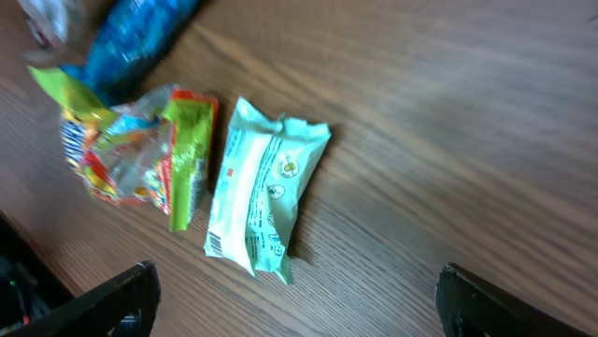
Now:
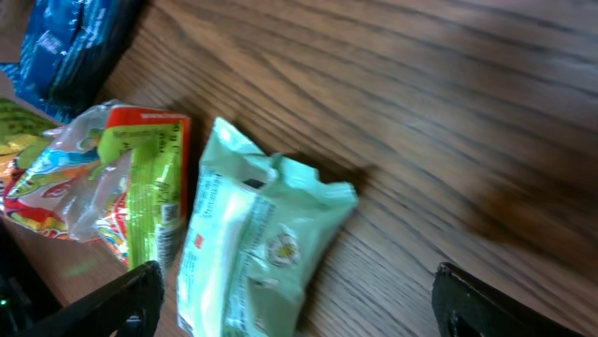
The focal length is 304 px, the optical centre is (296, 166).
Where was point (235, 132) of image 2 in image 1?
[251, 108]
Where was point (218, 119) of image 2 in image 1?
[240, 98]
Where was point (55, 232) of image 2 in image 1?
[100, 193]
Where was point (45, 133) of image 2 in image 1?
[113, 108]
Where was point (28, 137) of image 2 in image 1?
[103, 110]
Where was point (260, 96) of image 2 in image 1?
[267, 86]
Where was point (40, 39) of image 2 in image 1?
[106, 45]
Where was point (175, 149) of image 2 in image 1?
[207, 121]
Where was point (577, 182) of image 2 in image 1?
[440, 121]
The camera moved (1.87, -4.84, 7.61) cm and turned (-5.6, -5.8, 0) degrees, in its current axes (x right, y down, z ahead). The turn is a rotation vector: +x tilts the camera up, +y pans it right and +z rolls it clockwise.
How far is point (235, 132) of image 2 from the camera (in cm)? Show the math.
Same point in image 1: (251, 108)
Lens distortion: small
Corrected for the turn = (251, 108) rotated by (5.6, 5.8, 0) degrees = (281, 77)
Disparity in y = 77 - 132 = -55 px
Pixels from centre = 77 - 166 = -89 px
Depth = (focal length · move down - pixels from centre · move ahead) / disparity = (304 · (-4.84) - (-89) · 7.61) / (-55) = (-1471.36 - (-677.29)) / (-55) = -794.07 / (-55) = 14.4 cm
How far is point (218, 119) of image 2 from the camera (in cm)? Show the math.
Same point in image 1: (240, 98)
Lens distortion: small
Corrected for the turn = (240, 98) rotated by (5.6, 5.8, 0) degrees = (270, 67)
Disparity in x = 270 - 218 = 52 px
Pixels from centre = 270 - 296 = -26 px
Depth = (focal length · move right - pixels from centre · move ahead) / disparity = (304 · 1.87 - (-26) · 7.61) / 52 = (568.48 - (-197.86)) / 52 = 766.34 / 52 = 14.7 cm
